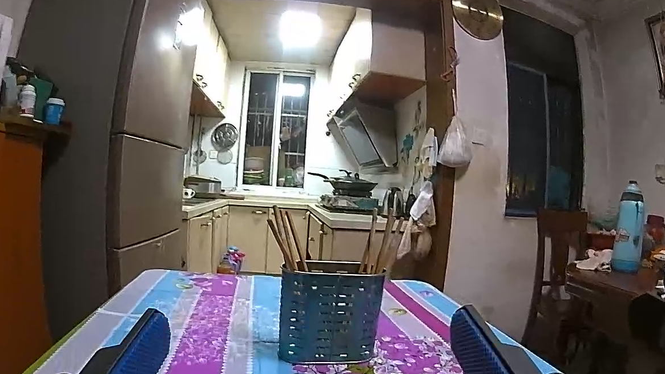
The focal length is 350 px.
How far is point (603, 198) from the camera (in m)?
1.809
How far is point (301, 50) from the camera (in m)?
3.333
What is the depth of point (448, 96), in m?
1.673
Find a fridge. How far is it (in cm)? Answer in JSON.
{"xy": [104, 35], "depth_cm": 91.3}
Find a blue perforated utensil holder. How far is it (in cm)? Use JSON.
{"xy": [330, 306], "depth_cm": 46.9}
